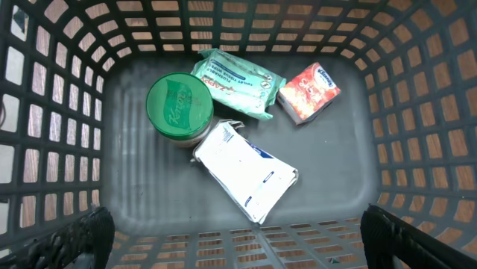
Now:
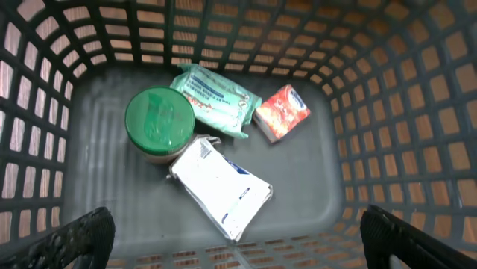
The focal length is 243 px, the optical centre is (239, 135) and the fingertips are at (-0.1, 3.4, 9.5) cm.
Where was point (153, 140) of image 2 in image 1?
[173, 126]
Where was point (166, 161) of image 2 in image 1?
[189, 145]
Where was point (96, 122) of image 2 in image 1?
[127, 112]
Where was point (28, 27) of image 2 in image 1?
[56, 28]
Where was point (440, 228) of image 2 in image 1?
out of view
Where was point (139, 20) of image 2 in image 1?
[154, 10]
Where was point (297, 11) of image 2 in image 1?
out of view
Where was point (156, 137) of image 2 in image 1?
[176, 122]
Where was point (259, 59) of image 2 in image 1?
[282, 37]
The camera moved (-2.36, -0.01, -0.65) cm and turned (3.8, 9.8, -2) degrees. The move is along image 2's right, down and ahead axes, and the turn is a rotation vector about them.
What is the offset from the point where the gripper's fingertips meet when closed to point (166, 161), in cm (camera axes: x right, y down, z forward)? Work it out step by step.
Same point in image 1: (189, 145)
Lens distortion: small
Without the rotation = (189, 145) rotated by (-3.8, -9.8, 2) degrees = (143, 160)
Parallax in x = 143 - 166 = -23 px
Pixels from centre = 143 - 239 = -96 px
Depth = (focal length × move right - pixels from centre × move ahead) / parallax = (243 × (-2.36) - (-96) × (-0.65)) / (-23) = (-573.48 - 62.4) / (-23) = -635.88 / (-23) = 27.6 cm
Right of the camera = (x - centre x) × depth / focal length = (166 - 239) × 27.6 / 243 = -8.3 cm
Down from the camera = (y - centre y) × depth / focal length = (161 - 135) × 27.6 / 243 = 3.0 cm
Offset = (right, down, depth) - fingertips = (-8.3, 3.0, 27.6) - (-0.1, 3.4, 9.5) = (-8.2, -0.4, 18.1) cm
Would closing now pinch that exact spot? no
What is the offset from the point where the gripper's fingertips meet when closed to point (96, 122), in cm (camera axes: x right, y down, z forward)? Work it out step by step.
Same point in image 1: (127, 112)
Lens distortion: small
Without the rotation = (127, 112) rotated by (-3.8, -9.8, 2) degrees = (73, 122)
Parallax in x = 73 - 96 = -23 px
Pixels from centre = 73 - 239 = -166 px
Depth = (focal length × move right - pixels from centre × move ahead) / parallax = (243 × (-2.36) - (-166) × (-0.65)) / (-23) = (-573.48 - 107.9) / (-23) = -681.38 / (-23) = 29.6 cm
Right of the camera ≈ -17.6 cm
Down from the camera ≈ -1.5 cm
Offset = (right, down, depth) - fingertips = (-17.6, -1.5, 29.6) - (-0.1, 3.4, 9.5) = (-17.5, -4.9, 20.1) cm
Would closing now pinch that exact spot? no
